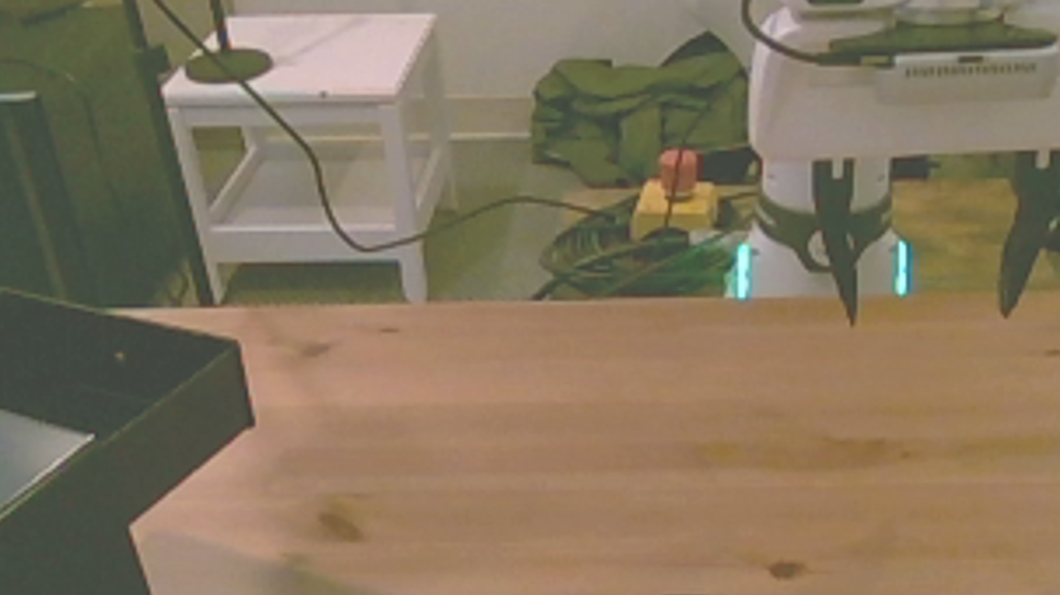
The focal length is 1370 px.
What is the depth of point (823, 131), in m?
0.704
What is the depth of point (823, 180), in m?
0.723
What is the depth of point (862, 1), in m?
0.659
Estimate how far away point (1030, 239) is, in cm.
73.8
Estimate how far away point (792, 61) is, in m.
0.685
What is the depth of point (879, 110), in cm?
69.9
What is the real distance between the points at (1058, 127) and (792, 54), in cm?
14.4
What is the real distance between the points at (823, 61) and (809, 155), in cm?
4.9
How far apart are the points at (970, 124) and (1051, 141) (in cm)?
4.4
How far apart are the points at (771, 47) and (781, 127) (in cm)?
4.3
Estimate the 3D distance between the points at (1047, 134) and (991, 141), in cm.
2.8
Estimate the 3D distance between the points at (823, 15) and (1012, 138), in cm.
12.2
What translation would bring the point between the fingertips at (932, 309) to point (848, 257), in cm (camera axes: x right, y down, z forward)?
-5.1, -2.7, -2.6
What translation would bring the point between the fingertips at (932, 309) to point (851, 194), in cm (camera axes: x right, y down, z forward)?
-5.2, -5.8, -4.2
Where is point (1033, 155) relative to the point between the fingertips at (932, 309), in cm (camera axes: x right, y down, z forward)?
4.1, -7.7, -5.2
